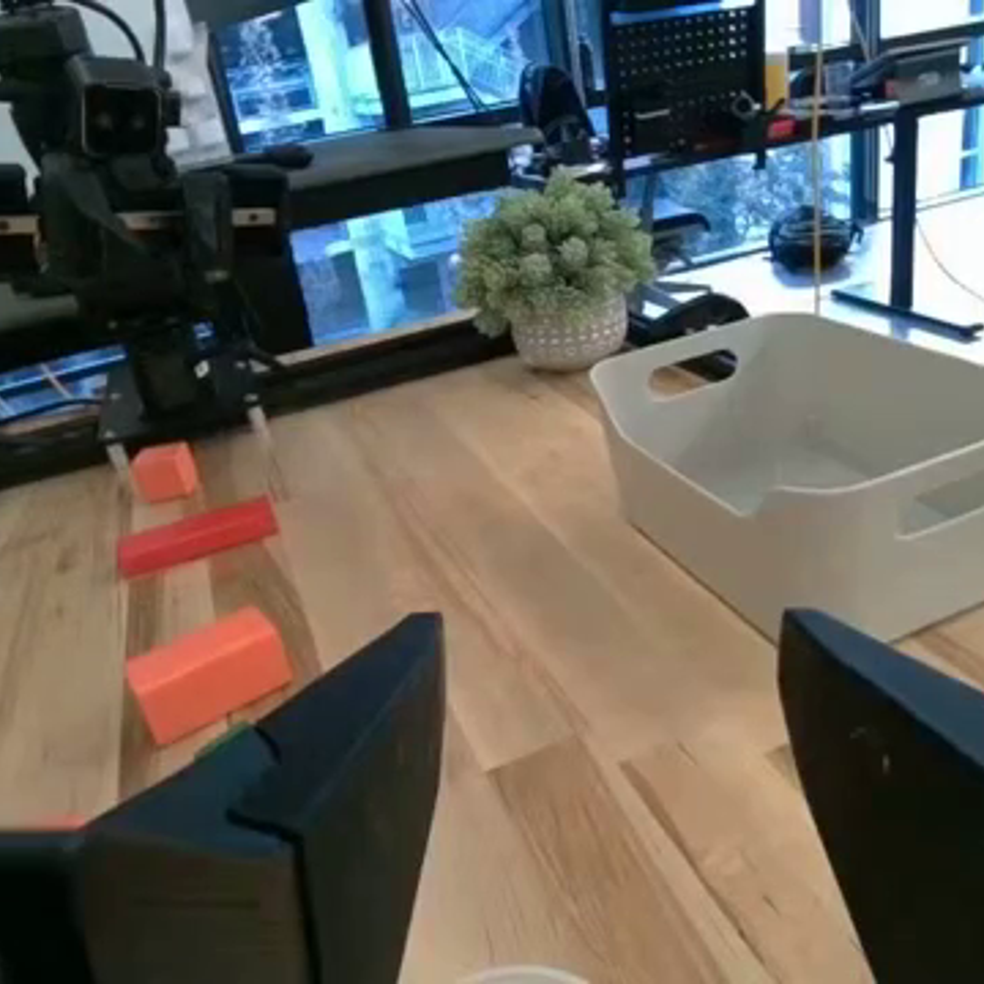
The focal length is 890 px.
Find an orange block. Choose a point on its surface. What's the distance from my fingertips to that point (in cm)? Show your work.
Where the fingertips would meet: at (626, 645), depth ≈ 10.9 cm
Orange block: at (222, 668), depth ≈ 37.3 cm
Forward = object depth - fingertip depth = 37.3 - 10.9 = 26.4 cm
Right of the fingertips ≈ -14.4 cm
Down from the fingertips ≈ 5.5 cm
Straight-line distance = √(forward² + right² + down²) = √(26.4² + (-14.4)² + 5.5²) = 30.6 cm
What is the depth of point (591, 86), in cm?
256.7
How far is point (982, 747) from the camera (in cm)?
7.0
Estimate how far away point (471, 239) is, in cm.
68.0
